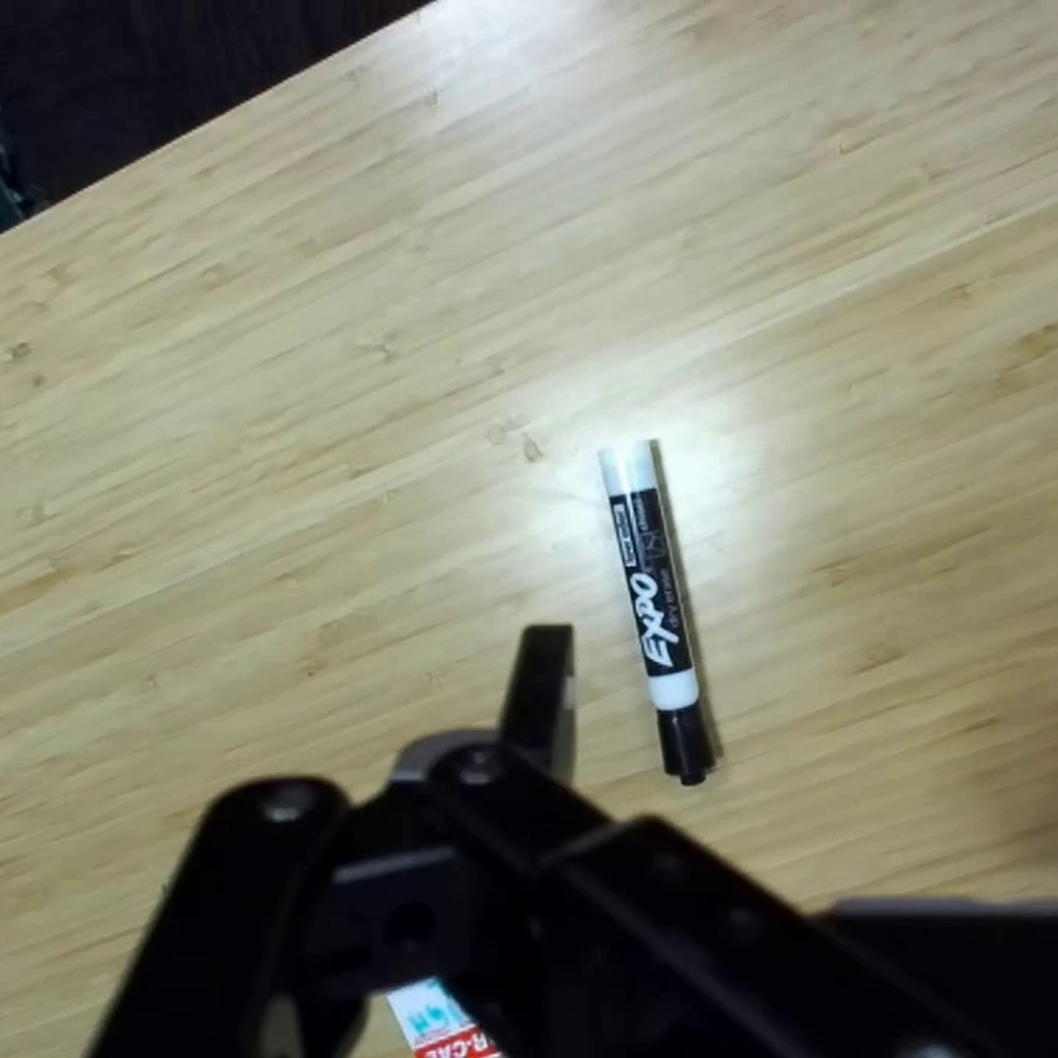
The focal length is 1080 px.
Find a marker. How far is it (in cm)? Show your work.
Location: (648, 556)
Edges: (624, 446), (696, 784)
Size in the image = √((696 - 624)² + (784 - 446)²) = 346 px
Real size ≈ 11.9 cm
Distance from the camera = focal length × real size / size in the image = 1080 × 11.9 / 346 = 37.1 cm
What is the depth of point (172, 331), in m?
0.411
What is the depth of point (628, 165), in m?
0.374
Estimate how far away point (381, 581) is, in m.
0.404
